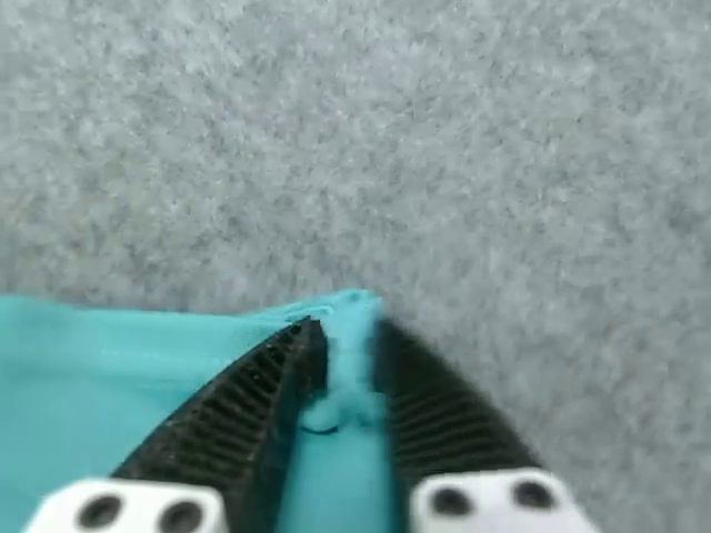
depth of the teal shirt near (112, 390)
(Unit: inches)
=> Around 4.8 inches.
Estimate, in the real 3D scene, the distance from the point at (213, 505) to the teal shirt near (112, 390). (Unit: inches)
=> Best guess: 2.4 inches.
Which is farther away in this picture, the point at (213, 505) or the point at (600, 138)?
=> The point at (600, 138) is the farther one.
What's the range from the camera to the point at (323, 64)? (Unit: inches)
=> 5.3 inches from the camera.
the depth at the point at (587, 339)? (Unit: inches)
=> The camera is 5.3 inches from the point at (587, 339).
Depth to the point at (616, 277), please. (Unit: inches)
=> The depth is 5.3 inches.
Camera-to-point at (134, 225) range? (Unit: inches)
=> Roughly 5.3 inches from the viewpoint.
